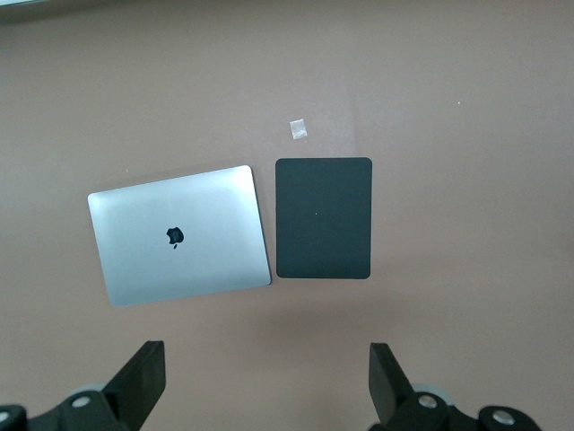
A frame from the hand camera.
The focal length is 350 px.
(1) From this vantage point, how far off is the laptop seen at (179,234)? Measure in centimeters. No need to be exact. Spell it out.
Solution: sixty-one centimetres
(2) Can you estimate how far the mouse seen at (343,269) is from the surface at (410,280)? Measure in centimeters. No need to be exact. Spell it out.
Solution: no mouse in view
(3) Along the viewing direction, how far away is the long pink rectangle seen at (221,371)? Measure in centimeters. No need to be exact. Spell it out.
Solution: not in the image
